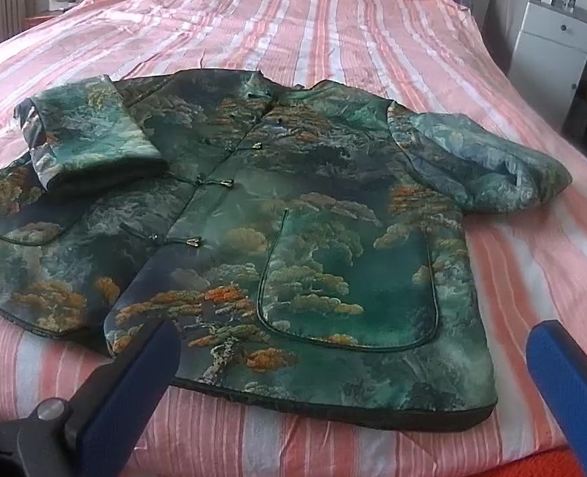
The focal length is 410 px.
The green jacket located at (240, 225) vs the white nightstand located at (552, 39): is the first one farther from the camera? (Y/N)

N

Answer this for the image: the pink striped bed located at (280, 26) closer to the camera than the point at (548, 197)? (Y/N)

N

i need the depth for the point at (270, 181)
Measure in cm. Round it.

44 centimetres

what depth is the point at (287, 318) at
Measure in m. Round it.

0.30 metres

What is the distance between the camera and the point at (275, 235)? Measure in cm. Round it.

36 centimetres

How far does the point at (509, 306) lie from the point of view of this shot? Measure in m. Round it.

0.35 metres

